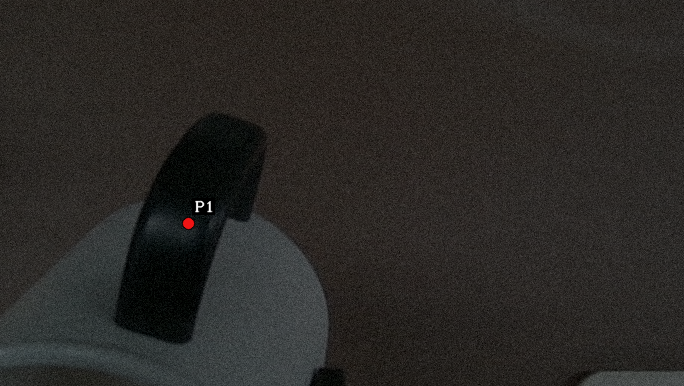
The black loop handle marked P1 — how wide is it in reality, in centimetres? 1.6 centimeters
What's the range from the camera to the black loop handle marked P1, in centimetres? 10.9 centimeters
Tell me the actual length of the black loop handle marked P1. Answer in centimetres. 5.0 centimeters
